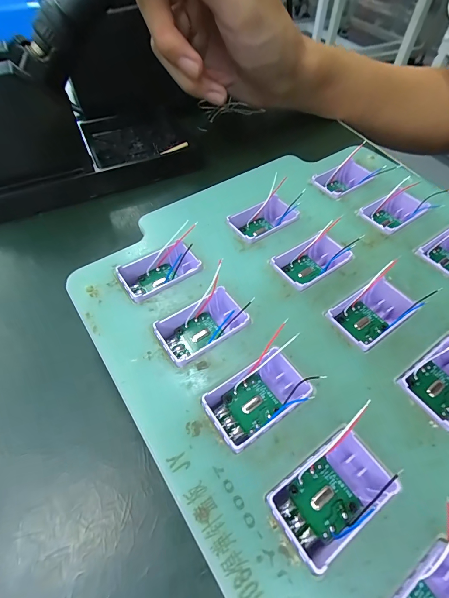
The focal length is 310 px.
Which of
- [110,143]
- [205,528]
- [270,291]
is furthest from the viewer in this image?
[110,143]

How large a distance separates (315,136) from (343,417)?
0.23 meters

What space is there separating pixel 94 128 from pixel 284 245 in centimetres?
18.9

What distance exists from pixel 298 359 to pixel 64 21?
19.9 centimetres

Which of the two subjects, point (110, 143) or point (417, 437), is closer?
point (417, 437)

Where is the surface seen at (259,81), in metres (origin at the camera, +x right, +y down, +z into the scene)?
(0.024, -0.149, 0.211)

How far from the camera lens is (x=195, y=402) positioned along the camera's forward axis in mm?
97

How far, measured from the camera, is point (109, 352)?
107mm

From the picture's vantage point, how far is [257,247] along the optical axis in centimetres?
13.5

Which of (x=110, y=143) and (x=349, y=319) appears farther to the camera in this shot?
(x=110, y=143)

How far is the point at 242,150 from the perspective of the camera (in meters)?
0.24

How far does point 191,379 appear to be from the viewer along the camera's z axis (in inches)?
3.97

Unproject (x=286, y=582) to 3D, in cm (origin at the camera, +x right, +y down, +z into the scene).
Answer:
(1.4, 6.6, 7.2)

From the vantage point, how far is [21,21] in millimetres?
354

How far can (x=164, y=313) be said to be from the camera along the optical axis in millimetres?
115

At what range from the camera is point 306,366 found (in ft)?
0.34

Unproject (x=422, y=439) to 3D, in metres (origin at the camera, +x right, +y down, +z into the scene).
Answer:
(0.058, 0.041, 0.090)

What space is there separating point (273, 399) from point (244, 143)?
0.21m

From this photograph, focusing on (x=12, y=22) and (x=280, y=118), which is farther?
(x=12, y=22)

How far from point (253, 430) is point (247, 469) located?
0.01m

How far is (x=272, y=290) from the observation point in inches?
4.82

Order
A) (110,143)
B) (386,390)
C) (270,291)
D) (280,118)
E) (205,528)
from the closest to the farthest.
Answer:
1. (205,528)
2. (386,390)
3. (270,291)
4. (110,143)
5. (280,118)

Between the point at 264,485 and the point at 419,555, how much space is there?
1.54 inches
